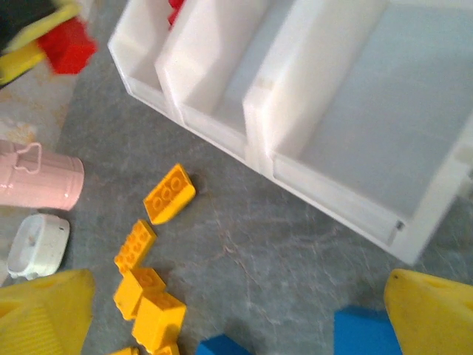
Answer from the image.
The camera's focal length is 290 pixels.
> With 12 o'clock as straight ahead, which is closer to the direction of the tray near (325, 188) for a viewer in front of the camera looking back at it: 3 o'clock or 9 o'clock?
9 o'clock
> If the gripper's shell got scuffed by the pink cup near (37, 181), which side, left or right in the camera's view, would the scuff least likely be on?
right
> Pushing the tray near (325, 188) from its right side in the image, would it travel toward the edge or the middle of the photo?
the middle
